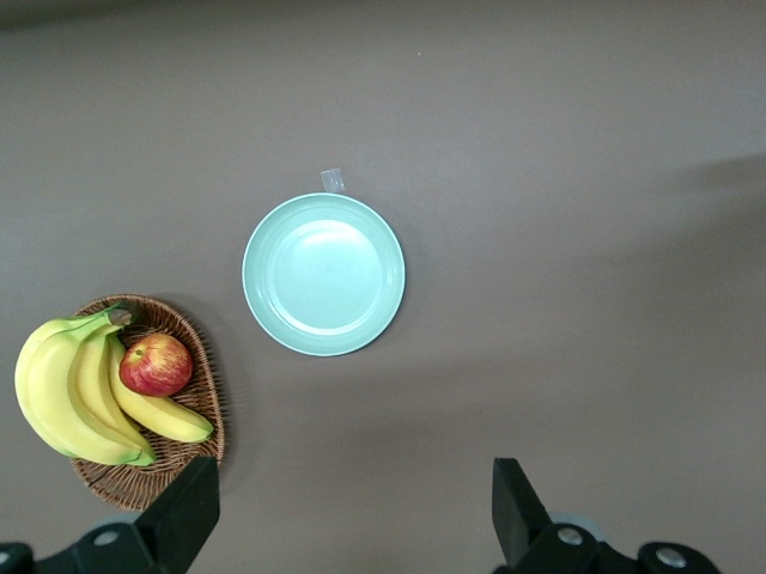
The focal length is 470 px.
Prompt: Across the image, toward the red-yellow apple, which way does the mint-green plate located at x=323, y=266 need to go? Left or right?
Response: Left.

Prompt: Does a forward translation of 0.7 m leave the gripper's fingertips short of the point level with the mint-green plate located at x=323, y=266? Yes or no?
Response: No.

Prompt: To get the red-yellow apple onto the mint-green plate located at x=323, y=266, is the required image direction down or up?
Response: Up.

